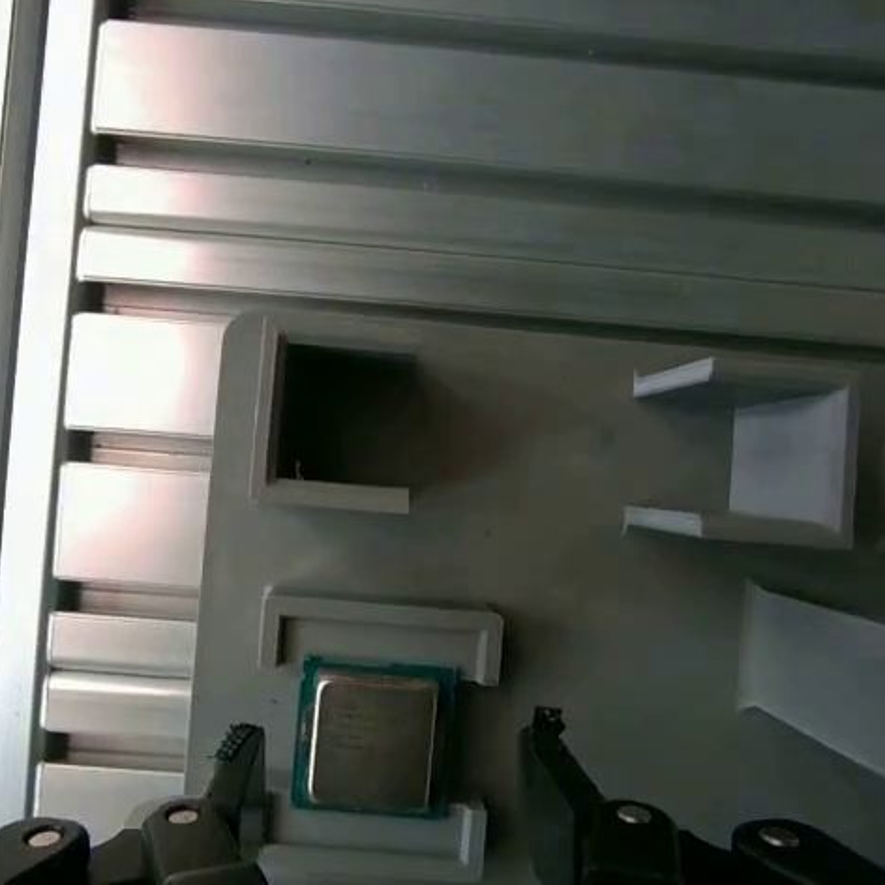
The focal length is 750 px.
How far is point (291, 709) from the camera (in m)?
0.19
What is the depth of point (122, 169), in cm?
19.8
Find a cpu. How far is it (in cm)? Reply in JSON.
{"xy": [370, 739], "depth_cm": 17.5}
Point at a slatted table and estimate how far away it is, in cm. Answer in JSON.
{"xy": [141, 529], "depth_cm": 19.6}
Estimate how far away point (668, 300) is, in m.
0.20
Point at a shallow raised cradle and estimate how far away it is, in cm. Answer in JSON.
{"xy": [385, 629], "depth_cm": 18.1}
